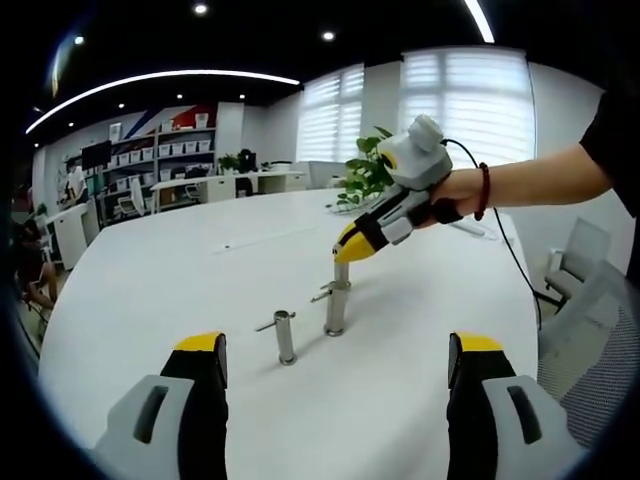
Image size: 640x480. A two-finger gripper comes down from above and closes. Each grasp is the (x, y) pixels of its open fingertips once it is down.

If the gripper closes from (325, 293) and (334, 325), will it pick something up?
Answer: Yes

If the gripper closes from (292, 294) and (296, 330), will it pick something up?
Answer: No

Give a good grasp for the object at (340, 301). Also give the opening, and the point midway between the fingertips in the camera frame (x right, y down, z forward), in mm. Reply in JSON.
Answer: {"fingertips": [[300, 304], [360, 310]], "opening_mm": 67, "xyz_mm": [-2, 71, 224]}

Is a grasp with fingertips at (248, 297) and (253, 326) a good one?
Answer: No

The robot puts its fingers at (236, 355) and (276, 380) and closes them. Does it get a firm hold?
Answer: No

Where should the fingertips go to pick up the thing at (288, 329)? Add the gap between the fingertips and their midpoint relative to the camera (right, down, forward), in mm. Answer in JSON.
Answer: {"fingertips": [[263, 331], [301, 349]], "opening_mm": 44, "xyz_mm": [-47, 90, 176]}

